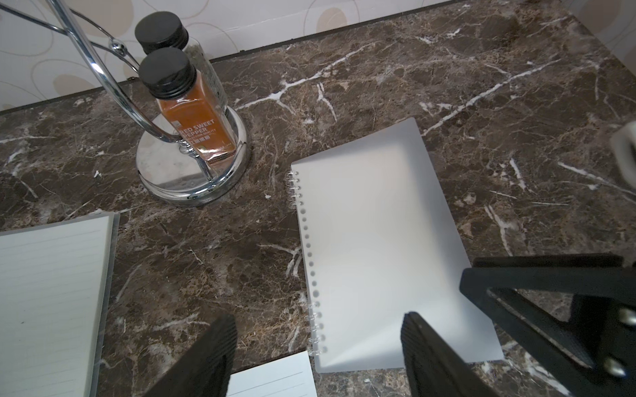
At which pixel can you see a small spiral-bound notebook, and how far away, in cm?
(382,248), 25.6 cm

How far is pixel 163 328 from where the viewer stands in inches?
9.42

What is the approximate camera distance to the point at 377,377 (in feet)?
0.71

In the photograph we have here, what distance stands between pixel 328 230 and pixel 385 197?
79 mm

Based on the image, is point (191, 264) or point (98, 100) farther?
point (98, 100)

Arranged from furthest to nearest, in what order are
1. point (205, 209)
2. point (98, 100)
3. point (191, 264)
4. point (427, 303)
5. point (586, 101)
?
point (98, 100) → point (586, 101) → point (205, 209) → point (191, 264) → point (427, 303)

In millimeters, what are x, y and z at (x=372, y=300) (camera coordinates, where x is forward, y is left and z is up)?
(239, -57, -99)

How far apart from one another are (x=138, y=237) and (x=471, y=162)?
1.371 ft

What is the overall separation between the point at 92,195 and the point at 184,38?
232mm

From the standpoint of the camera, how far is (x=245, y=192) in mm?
288

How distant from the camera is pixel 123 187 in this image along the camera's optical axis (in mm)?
299

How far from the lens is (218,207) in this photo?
11.16 inches

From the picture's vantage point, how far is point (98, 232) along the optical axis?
0.27 m

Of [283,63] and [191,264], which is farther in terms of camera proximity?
[283,63]

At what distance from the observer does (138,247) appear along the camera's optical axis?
0.886ft

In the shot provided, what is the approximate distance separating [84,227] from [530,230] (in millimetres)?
520

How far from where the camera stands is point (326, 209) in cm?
27.4

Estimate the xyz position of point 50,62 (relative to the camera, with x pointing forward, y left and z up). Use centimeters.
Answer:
(34.6, 40.9, 19.5)

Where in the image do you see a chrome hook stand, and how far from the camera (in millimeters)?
(191, 170), 278 millimeters
